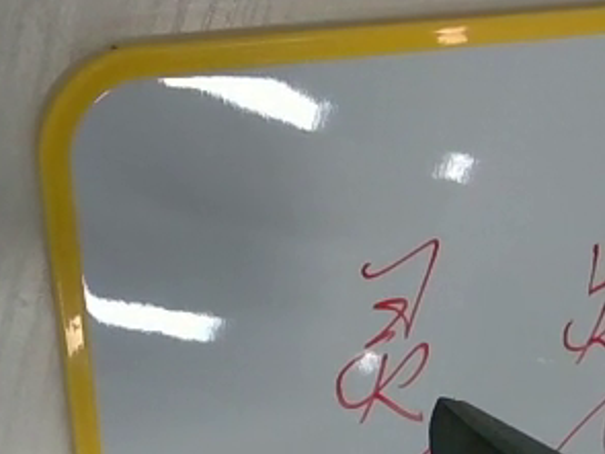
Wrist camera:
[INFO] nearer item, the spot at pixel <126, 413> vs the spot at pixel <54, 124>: The spot at pixel <54, 124>.
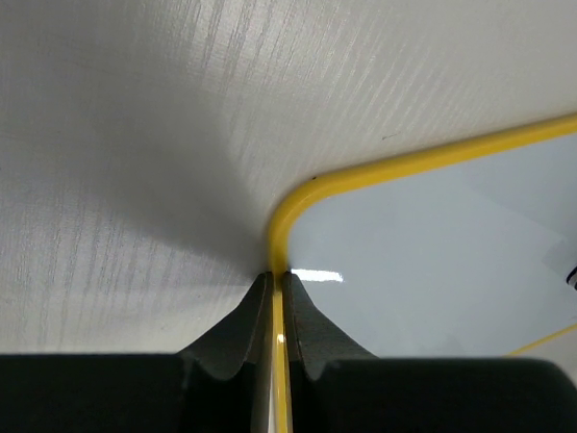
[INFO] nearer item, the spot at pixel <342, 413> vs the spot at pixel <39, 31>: The spot at pixel <342, 413>.
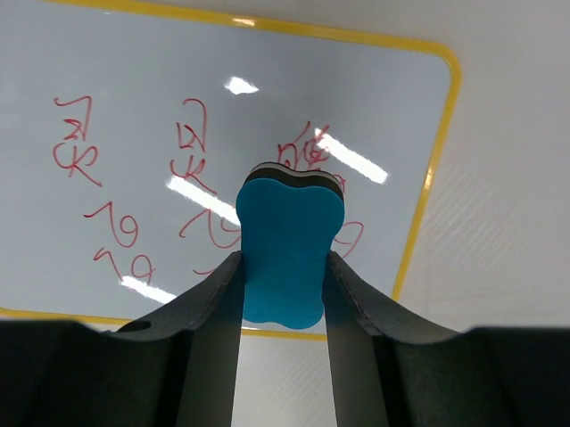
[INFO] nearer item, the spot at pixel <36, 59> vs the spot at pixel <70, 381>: The spot at pixel <70, 381>.
